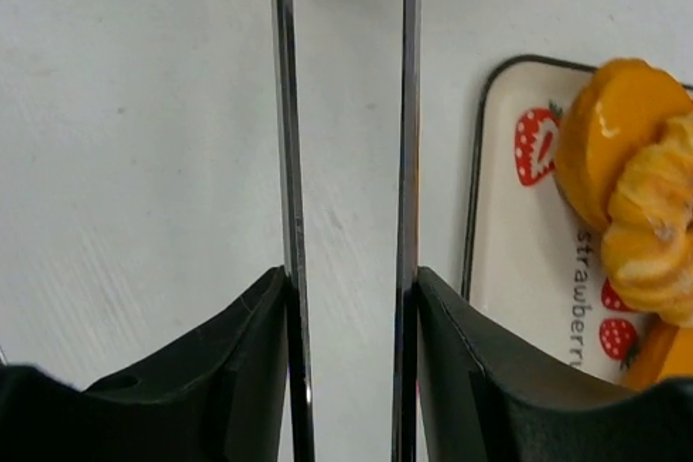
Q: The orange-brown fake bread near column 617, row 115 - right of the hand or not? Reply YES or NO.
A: YES
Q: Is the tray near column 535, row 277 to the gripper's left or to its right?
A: right
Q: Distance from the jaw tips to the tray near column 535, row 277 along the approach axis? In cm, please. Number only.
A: 13.5
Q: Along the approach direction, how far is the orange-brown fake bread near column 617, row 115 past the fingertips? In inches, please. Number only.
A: 7.1
